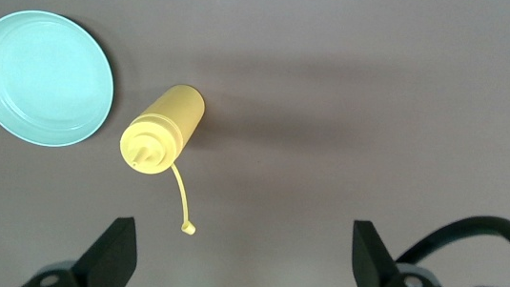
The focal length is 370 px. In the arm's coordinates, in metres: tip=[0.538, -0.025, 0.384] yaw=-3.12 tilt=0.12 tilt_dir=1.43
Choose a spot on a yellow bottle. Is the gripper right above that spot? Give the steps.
Yellow bottle: pixel (153, 139)
Spot straight below the gripper: (266, 74)
Offset right in the image ≈ -0.115 m
Offset up in the image ≈ -0.038 m
Image right, in the arm's axes = (cos(yaw), sin(yaw)) = (cos(-3.12), sin(-3.12)) = (-1.000, -0.022)
Image up, in the arm's axes = (-sin(yaw), cos(yaw)) = (0.022, -1.000)
Move = offset right × image right + offset up × image up = -0.115 × (-1.000, -0.022) + (-0.038) × (0.022, -1.000) = (0.114, 0.041) m
Target = tip + move = (0.538, -0.025) + (0.114, 0.041) = (0.652, 0.016) m
Distance to move = √(0.114² + 0.041²) = 0.121 m
Lined up (within 0.02 m)? 0.121 ≥ 0.02, so no
